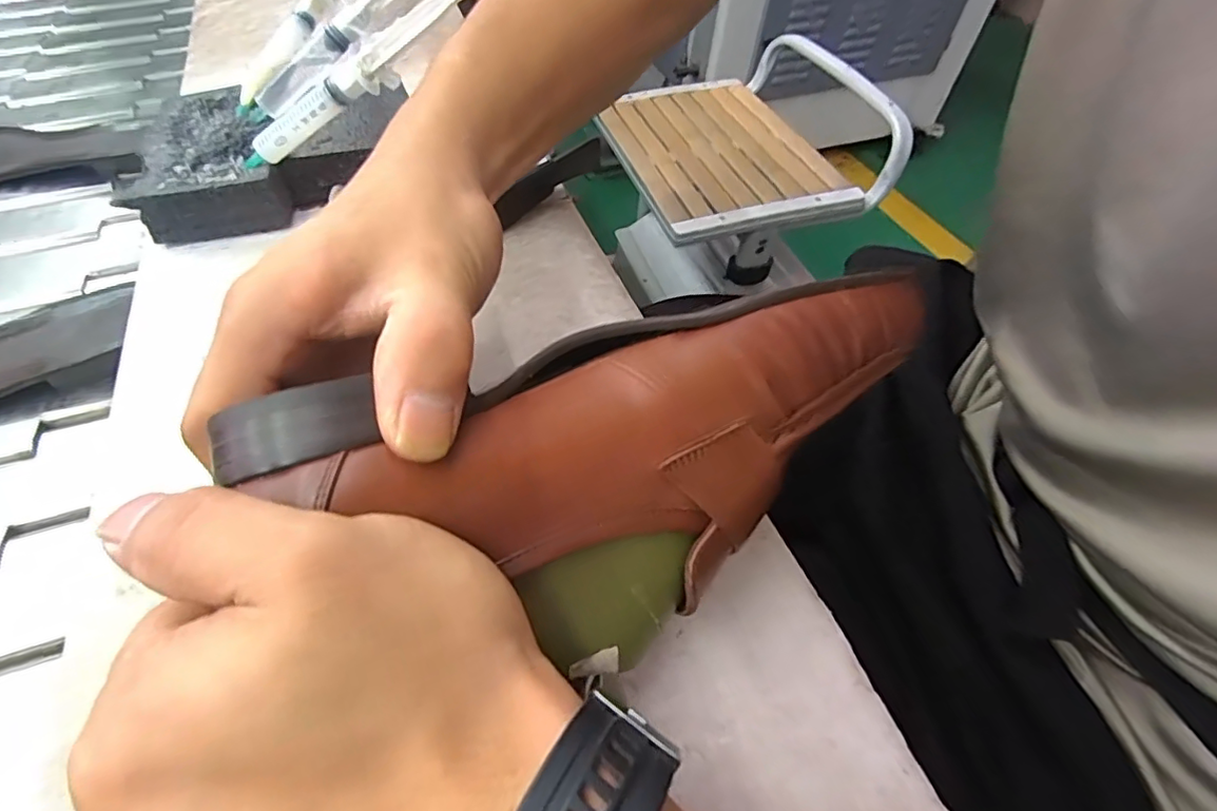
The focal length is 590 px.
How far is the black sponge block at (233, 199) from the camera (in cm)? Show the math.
Edges: (116, 182), (374, 145)
Actual span ≈ 16.1 cm
Span in the image = √((374 - 116)² + (182 - 145)²) = 261 px
Depth = focal length × actual span / span in the image = 590 × 16.1 / 261 = 36.4 cm
